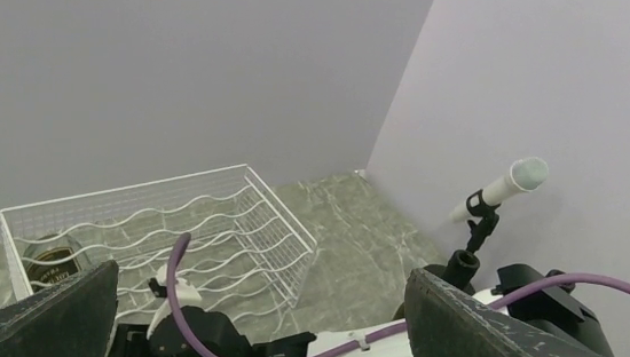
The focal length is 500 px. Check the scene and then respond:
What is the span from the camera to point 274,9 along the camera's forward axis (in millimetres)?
792

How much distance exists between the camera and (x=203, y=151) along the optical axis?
0.878m

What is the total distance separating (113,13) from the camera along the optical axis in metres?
0.647

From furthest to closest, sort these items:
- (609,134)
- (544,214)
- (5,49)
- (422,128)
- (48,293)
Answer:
1. (422,128)
2. (544,214)
3. (609,134)
4. (5,49)
5. (48,293)

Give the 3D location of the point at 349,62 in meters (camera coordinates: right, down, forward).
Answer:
(0.064, -0.218, 0.960)

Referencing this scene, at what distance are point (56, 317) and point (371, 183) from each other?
1.115m

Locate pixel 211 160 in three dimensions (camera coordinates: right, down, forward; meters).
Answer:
(-0.191, -0.032, 0.903)

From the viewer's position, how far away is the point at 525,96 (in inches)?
34.63

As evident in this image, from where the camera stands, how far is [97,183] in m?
0.786

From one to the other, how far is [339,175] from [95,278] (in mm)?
1032

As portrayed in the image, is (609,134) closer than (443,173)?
Yes

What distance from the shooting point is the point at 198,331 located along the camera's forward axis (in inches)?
16.36

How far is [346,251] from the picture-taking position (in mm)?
940

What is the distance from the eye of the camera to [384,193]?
1.168 metres

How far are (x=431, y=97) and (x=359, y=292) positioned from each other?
431 millimetres

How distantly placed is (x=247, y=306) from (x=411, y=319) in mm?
658

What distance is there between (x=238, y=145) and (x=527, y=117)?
509mm

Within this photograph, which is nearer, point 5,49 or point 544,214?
point 5,49

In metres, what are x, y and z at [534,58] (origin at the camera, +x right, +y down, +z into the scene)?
(0.362, -0.197, 0.860)

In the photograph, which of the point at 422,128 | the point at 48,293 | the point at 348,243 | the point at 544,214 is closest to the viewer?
the point at 48,293

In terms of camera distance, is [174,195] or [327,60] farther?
[327,60]

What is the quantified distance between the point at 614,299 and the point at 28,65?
93.2 cm

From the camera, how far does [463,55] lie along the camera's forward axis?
0.962 metres
